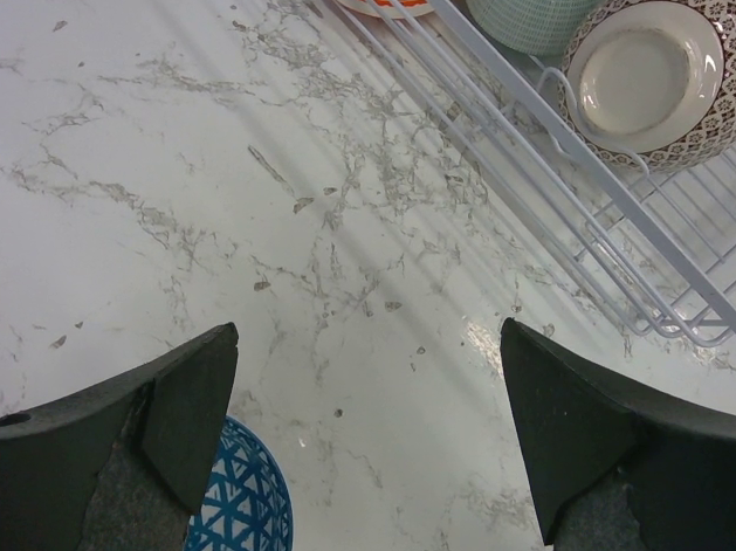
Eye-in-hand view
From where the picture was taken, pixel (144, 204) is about 30.6 centimetres away.
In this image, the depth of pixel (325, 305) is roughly 29.6 centimetres.
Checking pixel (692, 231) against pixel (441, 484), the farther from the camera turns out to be pixel (692, 231).
